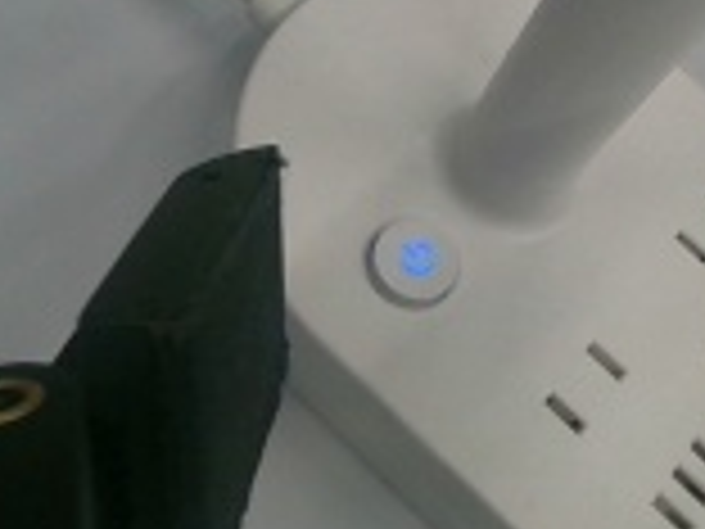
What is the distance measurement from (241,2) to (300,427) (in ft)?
0.314

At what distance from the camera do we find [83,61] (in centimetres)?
20.7

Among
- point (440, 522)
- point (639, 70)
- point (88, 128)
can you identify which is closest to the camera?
point (639, 70)

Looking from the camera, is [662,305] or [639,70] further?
[662,305]

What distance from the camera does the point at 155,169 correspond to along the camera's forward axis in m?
0.202

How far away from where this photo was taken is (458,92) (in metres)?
0.186

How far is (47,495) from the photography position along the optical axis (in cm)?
6.1

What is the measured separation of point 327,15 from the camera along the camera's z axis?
0.613 ft

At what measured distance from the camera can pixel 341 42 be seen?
0.607 ft

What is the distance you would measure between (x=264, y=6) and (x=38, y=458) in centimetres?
14.9

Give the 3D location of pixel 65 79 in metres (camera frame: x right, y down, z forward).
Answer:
(-0.059, -0.039, 0.205)

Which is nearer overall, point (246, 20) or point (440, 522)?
point (440, 522)

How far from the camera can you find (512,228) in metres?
0.178

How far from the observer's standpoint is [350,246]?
17.1 centimetres

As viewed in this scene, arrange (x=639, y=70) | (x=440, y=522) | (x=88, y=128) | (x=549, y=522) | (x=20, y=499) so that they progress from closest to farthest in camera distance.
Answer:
(x=20, y=499) → (x=639, y=70) → (x=549, y=522) → (x=440, y=522) → (x=88, y=128)

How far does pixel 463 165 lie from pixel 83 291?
75 mm

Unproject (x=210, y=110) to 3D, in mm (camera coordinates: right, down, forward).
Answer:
(-30, -33, 209)

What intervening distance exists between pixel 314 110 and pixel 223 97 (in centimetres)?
3.8

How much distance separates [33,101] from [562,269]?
11.1cm

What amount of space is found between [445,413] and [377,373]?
1.3 centimetres

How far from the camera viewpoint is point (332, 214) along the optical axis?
17.3 cm

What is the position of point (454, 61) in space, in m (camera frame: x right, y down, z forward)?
(0.020, -0.040, 0.188)

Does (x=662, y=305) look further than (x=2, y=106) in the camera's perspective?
No
